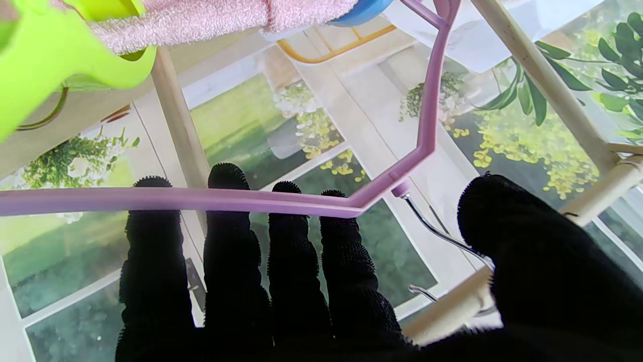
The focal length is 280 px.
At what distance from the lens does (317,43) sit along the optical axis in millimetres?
442

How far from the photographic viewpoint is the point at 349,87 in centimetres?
41.5

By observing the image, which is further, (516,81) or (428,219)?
(516,81)

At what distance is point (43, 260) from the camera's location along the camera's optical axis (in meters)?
0.383

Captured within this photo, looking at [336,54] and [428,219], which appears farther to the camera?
[336,54]

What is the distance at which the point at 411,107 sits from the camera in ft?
1.302

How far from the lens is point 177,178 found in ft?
1.369

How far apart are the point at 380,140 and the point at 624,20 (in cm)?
42.6

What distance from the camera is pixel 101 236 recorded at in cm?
39.4

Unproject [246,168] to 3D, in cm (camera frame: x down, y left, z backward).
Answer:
(-2.0, 9.4, -39.9)

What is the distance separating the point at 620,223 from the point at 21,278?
32.60 inches

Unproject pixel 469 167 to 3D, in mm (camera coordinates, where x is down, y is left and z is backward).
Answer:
(-21, -215, -370)

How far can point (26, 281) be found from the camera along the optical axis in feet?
1.234

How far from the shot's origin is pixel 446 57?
419 millimetres

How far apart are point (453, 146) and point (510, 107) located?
108 mm

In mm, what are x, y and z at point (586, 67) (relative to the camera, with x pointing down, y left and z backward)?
(-175, -420, -410)

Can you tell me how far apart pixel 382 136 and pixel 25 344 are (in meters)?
0.566

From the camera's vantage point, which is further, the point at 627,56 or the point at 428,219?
the point at 627,56

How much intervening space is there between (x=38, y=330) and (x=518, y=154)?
27.34 inches

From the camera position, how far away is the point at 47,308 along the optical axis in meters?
0.371

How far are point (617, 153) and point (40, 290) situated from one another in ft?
2.132
